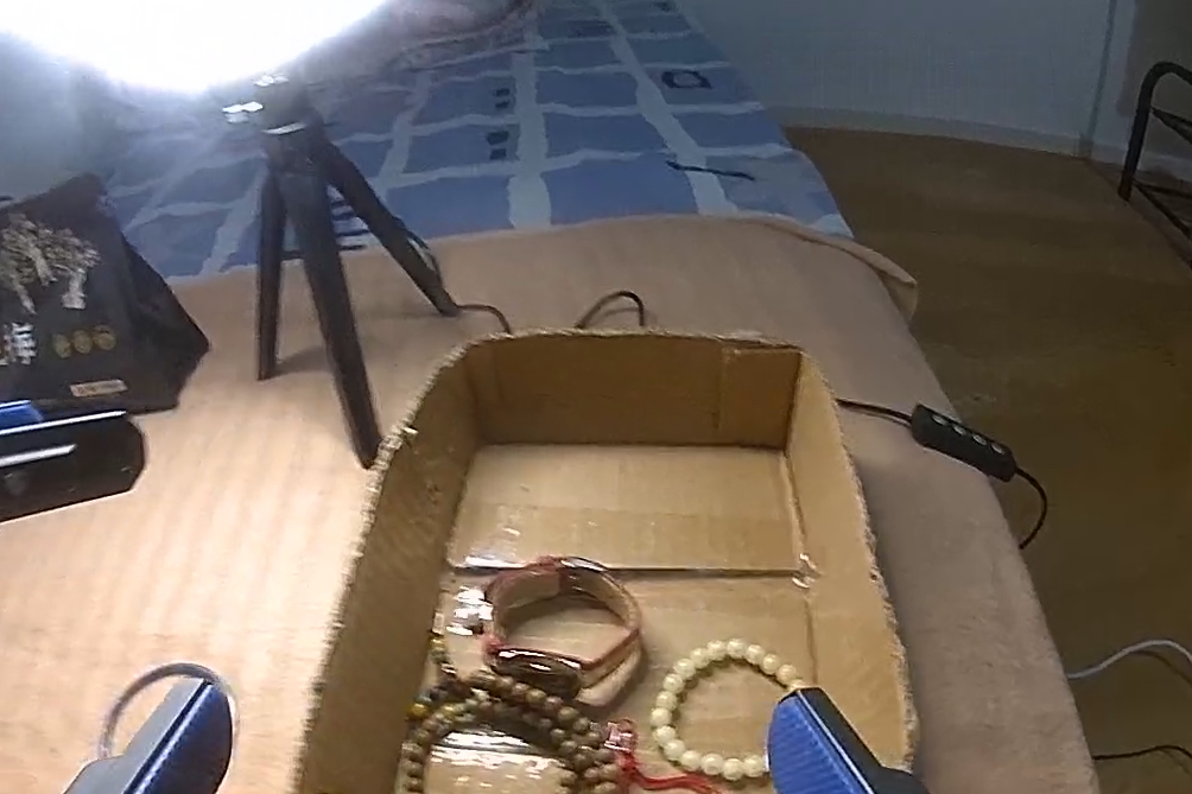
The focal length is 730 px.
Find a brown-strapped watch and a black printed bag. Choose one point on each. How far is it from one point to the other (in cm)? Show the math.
Brown-strapped watch: pixel (595, 683), depth ≈ 26.2 cm
Black printed bag: pixel (35, 297), depth ≈ 41.0 cm
Offset in the image plane ≈ 39.9 cm
Depth offset = 41.0 - 26.2 = 14.8 cm
Straight-line distance = √(offset in the image plane² + depth offset²) = √(39.9² + 14.8²) = 42.6 cm
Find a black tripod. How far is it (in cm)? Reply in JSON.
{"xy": [305, 163], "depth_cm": 32.6}
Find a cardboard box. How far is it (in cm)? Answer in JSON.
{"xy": [680, 463], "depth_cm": 34.0}
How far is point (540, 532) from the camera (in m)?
0.322
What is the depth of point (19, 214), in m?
0.364
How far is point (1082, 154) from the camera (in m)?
1.309
